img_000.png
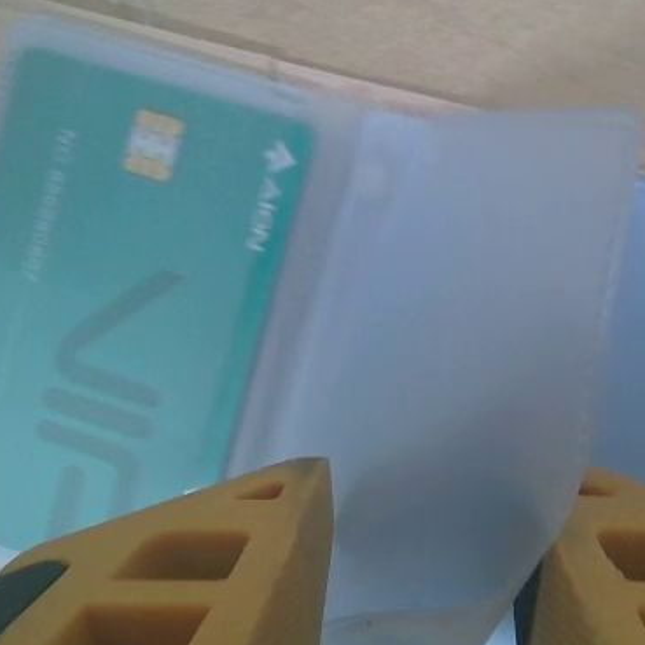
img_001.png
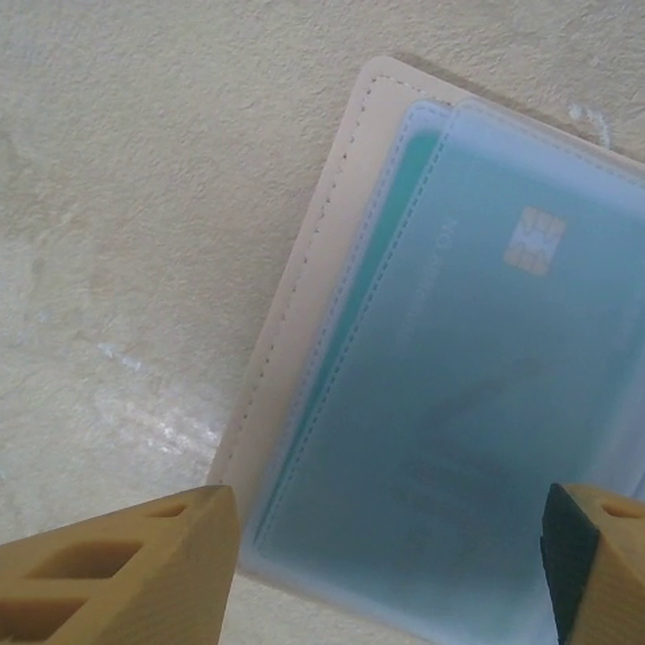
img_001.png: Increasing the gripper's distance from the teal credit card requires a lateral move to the left.
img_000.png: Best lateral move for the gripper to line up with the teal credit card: left.
